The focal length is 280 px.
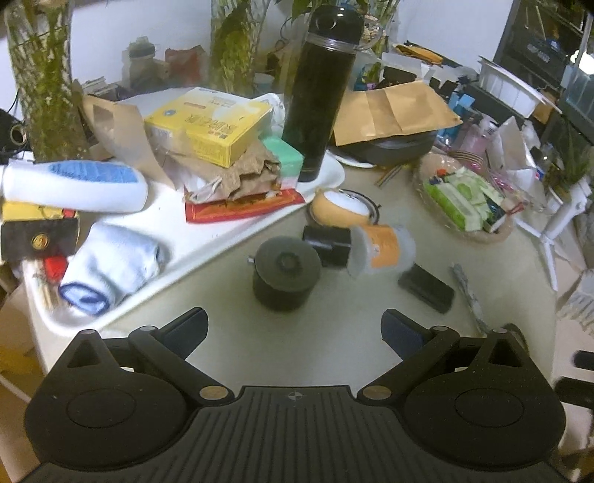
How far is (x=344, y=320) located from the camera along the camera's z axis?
0.254 m

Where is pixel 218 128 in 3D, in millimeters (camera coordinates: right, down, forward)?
(-72, -114, 240)

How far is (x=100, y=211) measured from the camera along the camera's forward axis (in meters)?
0.233

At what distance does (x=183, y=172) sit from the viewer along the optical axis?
0.869 feet

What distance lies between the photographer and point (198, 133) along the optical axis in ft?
0.758

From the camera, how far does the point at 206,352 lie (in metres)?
0.209

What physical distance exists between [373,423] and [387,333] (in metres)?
0.083

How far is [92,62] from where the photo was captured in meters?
0.445

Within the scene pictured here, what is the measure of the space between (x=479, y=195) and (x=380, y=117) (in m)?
0.214

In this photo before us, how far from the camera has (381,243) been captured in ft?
0.841

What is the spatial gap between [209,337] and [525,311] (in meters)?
0.434

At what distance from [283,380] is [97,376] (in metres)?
0.174

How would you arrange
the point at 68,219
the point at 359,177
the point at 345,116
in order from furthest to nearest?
the point at 359,177, the point at 345,116, the point at 68,219

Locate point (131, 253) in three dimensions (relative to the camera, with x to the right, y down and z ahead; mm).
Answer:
(-140, 5, 207)

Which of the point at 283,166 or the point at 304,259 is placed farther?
the point at 283,166

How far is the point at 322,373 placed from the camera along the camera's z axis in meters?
0.216

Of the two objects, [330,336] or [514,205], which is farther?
[514,205]

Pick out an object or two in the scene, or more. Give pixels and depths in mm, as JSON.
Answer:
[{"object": "white tray", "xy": [208, 238], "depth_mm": 279}, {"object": "dark round lidded container", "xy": [286, 273], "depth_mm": 229}, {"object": "white bottle", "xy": [74, 186], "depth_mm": 197}, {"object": "flat black case", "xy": [427, 286], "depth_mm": 281}, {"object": "small black box", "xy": [327, 245], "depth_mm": 263}, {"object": "orange label", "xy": [382, 249], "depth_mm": 255}]
